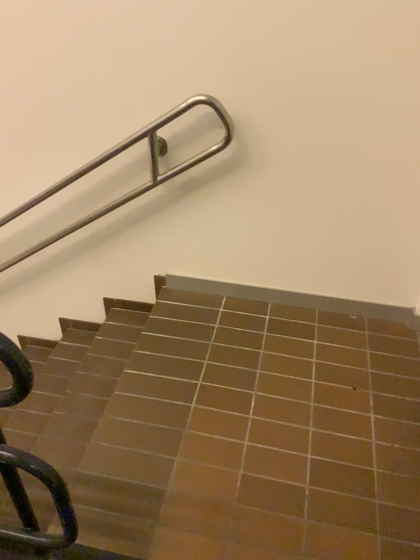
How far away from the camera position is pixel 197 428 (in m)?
1.64

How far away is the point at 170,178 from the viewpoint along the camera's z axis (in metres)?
1.88

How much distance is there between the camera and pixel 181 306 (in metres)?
2.15

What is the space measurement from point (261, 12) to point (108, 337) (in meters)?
1.51

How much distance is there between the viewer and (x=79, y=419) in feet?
6.18

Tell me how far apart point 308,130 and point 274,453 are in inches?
43.1

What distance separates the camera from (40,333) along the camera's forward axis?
2.66 meters

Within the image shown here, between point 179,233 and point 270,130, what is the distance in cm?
60

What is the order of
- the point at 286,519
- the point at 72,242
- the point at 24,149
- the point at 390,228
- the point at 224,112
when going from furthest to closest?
the point at 72,242 → the point at 24,149 → the point at 390,228 → the point at 224,112 → the point at 286,519

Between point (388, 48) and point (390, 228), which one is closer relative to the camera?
point (388, 48)

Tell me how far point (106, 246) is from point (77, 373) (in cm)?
59

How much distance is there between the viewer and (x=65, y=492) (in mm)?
1079

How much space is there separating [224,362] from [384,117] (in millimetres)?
1047

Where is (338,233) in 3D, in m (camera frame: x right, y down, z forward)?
(0.51, -0.18, 1.89)

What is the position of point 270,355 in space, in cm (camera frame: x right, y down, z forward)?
(24, 30, 191)

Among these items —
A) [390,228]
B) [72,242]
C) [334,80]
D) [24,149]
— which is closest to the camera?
[334,80]

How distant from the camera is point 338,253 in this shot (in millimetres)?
1951

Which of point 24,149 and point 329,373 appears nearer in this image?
point 329,373

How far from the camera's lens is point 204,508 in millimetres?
1416

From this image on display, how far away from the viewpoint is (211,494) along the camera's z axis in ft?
4.76

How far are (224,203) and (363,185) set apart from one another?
53cm

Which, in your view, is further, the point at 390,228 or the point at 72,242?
the point at 72,242

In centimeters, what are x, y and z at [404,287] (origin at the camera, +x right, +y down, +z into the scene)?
(80, 3, 199)
